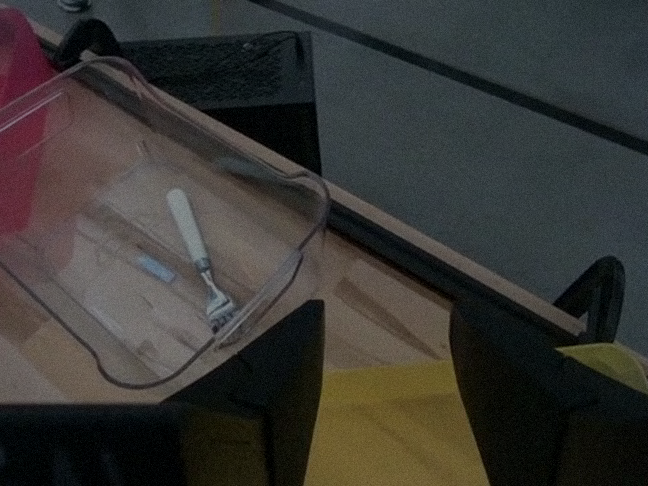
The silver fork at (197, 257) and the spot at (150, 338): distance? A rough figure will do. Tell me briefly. Close to 3 inches.
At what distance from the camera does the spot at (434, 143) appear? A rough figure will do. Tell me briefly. Somewhere near 61 inches.
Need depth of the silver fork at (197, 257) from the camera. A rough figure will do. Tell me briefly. 15 inches from the camera.
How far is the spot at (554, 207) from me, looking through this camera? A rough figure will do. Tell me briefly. Around 54 inches.
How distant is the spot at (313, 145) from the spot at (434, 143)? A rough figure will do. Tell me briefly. About 28 inches.
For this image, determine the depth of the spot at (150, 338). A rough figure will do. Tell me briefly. 14 inches or so.
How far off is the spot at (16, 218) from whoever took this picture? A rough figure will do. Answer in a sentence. It's about 16 inches away.
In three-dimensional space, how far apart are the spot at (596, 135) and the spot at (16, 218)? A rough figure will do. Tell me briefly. About 68 inches, straight-line.
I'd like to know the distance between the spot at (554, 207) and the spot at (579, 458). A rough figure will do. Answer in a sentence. It comes to 59 inches.
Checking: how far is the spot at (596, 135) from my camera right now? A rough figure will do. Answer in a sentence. The depth is 60 inches.
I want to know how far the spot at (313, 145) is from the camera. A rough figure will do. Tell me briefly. Looks like 39 inches.
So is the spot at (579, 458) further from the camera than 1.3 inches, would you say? yes
